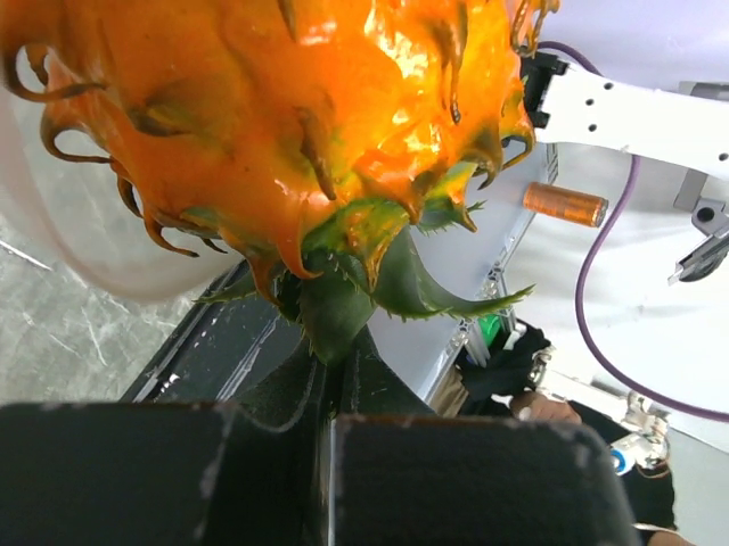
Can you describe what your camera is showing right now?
A glossy, spiky orange fruit-like object with green leaves is close to the camera above dark gripper fingers, with a white surface, a purple cable, a copper-coloured cylinder and part of a person in the background.
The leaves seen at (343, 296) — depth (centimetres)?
~10.5 cm
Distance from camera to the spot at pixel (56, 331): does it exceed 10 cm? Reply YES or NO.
YES
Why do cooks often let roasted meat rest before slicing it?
Resting helps the meat keep more of its juices when it is cut.
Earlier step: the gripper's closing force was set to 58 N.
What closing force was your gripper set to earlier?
It was set to 58 N.
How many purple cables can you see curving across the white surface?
There is one purple cable.
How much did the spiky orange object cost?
I can't tell what it cost from the photo.
